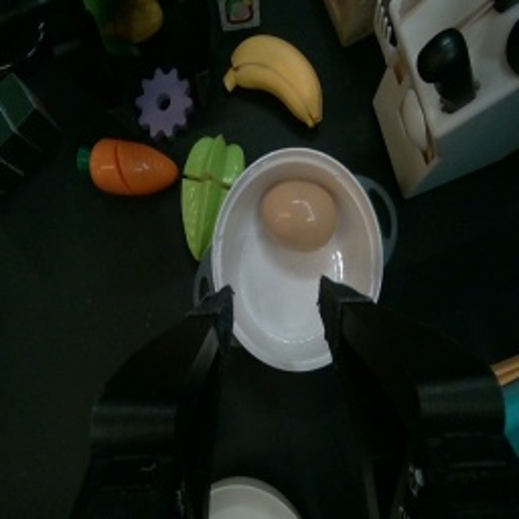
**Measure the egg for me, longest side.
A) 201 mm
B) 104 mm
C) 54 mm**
C)

